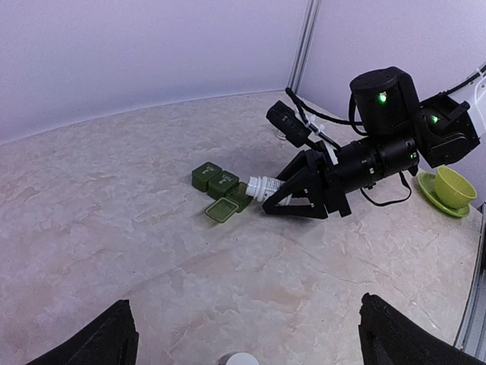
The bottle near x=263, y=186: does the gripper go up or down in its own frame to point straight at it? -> down
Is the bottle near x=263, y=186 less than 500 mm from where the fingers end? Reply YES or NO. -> YES
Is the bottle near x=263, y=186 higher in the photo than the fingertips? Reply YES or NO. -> YES
